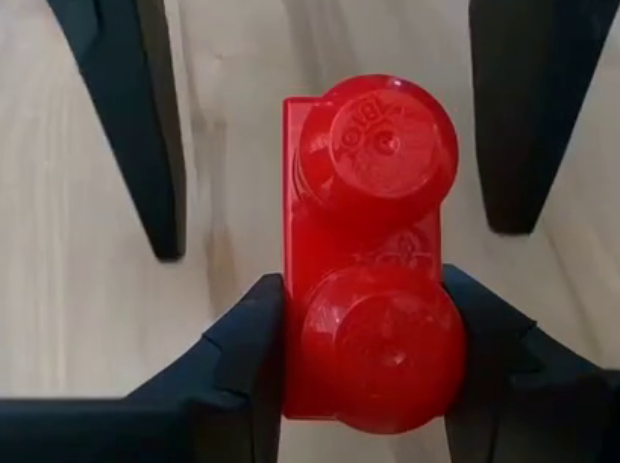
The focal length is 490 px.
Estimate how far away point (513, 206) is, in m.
0.09
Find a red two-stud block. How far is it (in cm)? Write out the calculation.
Location: (373, 270)
Edge pixels: (374, 76), (374, 433)
Apparent size = 433 − 76 = 357 px
Real size ≈ 5.2 cm
Depth = focal length × real size / apparent size = 490 × 5.2 / 357 = 7.1 cm
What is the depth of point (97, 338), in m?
0.15
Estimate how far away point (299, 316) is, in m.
0.08
